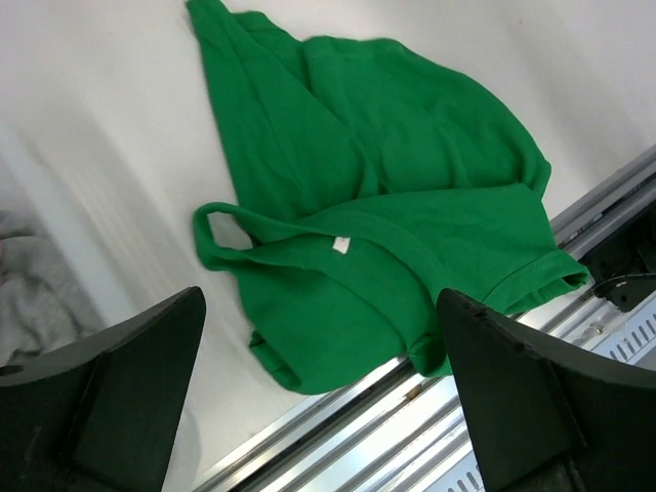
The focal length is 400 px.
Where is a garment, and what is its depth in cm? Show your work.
Pixel: (391, 183)
Edge pixels: (385, 39), (392, 356)
Span in pixels = √((392 - 385)² + (356 - 39)²) = 317 px
Actual span ≈ 29.3 cm
Distance = focal length · actual span / span in pixels = 400 · 29.3 / 317 = 37.0 cm
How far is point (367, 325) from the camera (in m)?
0.331
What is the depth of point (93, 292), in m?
0.223
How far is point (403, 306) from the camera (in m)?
0.337
